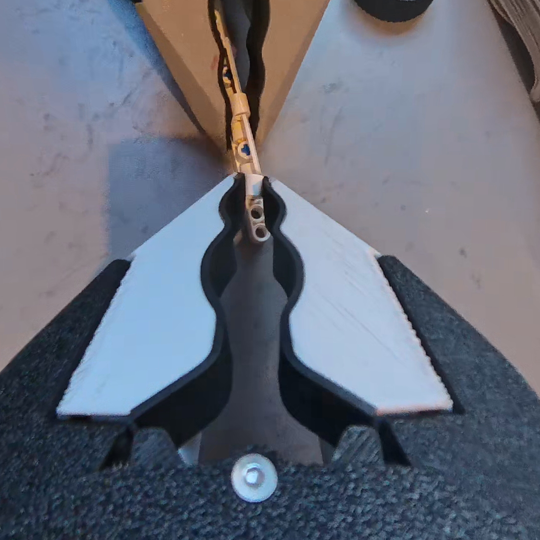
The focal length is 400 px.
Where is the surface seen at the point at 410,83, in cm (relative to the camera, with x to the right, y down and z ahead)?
(6.5, -8.9, 17.8)

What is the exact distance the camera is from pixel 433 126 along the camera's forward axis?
179 millimetres

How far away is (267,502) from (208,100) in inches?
4.87

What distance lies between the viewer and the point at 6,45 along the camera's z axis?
156mm

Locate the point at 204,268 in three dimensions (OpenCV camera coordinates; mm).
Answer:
(-16, -1, 93)

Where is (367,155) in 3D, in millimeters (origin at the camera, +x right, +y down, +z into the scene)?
(43, -53, 174)

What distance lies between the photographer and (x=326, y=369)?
73 millimetres

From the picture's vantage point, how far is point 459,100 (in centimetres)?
18.1

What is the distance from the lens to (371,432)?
0.211 ft

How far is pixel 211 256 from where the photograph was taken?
0.319 ft

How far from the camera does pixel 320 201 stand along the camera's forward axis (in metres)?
0.171

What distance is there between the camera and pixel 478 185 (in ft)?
0.590

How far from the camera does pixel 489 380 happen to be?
0.239ft
